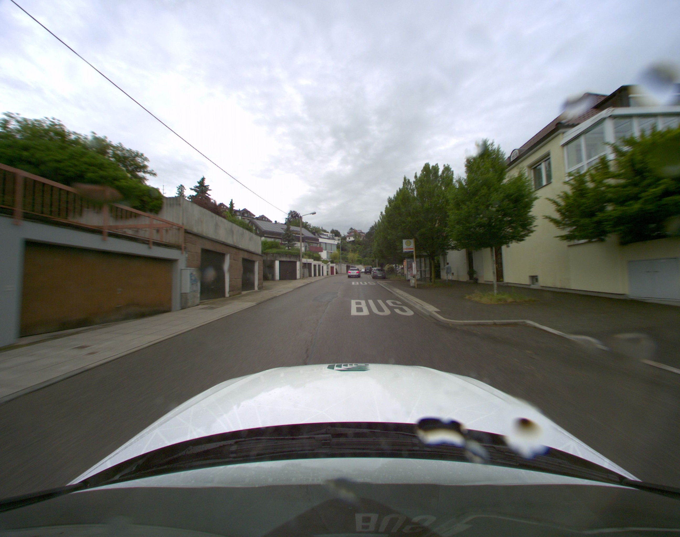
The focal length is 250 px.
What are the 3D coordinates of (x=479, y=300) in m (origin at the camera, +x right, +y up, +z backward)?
(5.55, -1.34, -10.44)

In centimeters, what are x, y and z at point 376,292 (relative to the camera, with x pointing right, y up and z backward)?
(194, -154, -1543)

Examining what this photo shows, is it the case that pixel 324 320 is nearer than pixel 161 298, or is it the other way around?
pixel 324 320

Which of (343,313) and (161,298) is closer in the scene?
(343,313)

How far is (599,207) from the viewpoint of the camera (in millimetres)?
8039

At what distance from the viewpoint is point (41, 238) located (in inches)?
218

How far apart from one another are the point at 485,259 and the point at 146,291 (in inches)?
741

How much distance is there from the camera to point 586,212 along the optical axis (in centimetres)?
809

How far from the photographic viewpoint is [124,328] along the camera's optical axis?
6418mm

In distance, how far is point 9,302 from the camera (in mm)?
4980

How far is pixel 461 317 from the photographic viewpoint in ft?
23.8

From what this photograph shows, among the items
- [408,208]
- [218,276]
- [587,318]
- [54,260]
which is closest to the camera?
[54,260]

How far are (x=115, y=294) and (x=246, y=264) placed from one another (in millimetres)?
9222

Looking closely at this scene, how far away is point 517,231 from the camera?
32.2 ft

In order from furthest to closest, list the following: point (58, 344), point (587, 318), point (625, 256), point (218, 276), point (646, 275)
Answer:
point (218, 276), point (625, 256), point (646, 275), point (587, 318), point (58, 344)

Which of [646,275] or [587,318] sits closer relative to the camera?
[587,318]

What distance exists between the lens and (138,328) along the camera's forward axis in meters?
6.53

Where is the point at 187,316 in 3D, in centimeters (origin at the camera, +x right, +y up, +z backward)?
(-499, -155, -810)

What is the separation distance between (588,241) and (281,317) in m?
10.9

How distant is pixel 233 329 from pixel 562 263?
1335 cm

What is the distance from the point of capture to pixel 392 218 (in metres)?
18.4

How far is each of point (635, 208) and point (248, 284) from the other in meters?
17.5

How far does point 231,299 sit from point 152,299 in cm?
371
